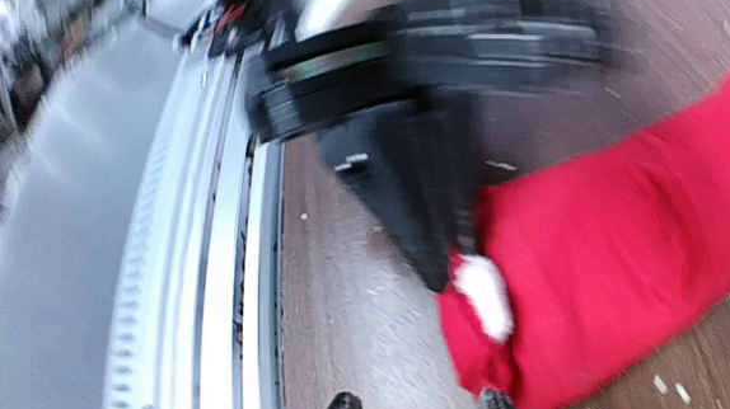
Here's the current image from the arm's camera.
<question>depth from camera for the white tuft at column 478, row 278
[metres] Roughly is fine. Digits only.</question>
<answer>0.15</answer>
